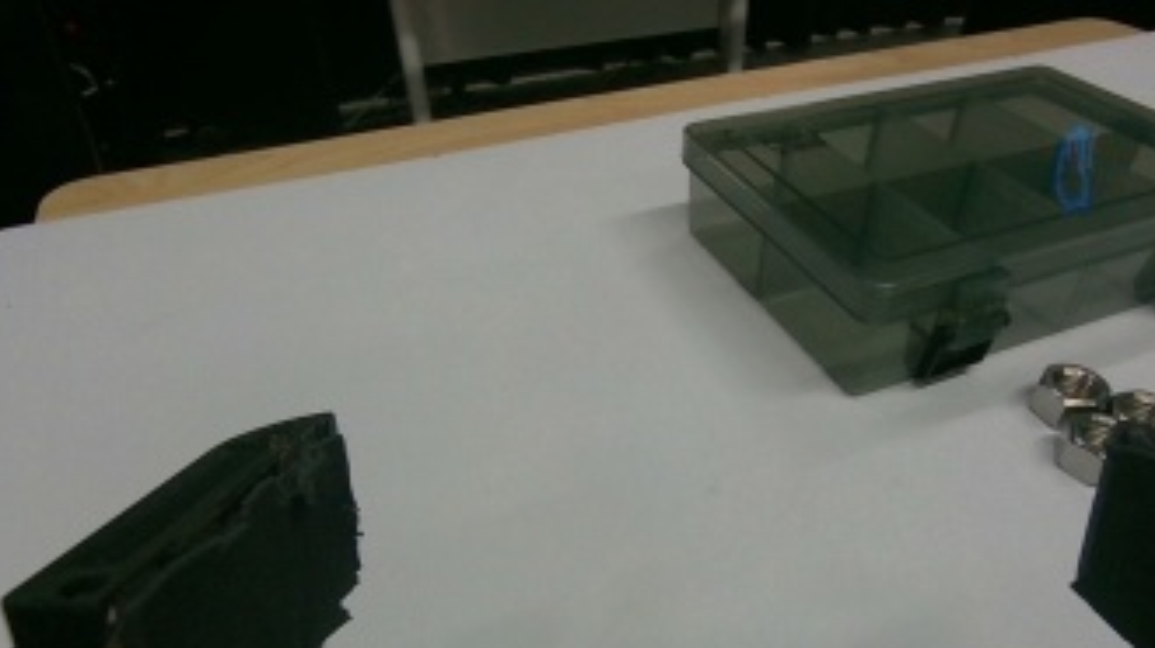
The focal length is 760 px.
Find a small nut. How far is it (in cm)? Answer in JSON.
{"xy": [1069, 394], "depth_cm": 24.3}
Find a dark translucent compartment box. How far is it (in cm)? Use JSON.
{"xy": [904, 250], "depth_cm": 24.2}
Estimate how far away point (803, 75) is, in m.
0.546
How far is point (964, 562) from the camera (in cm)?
20.8
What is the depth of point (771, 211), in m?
0.268
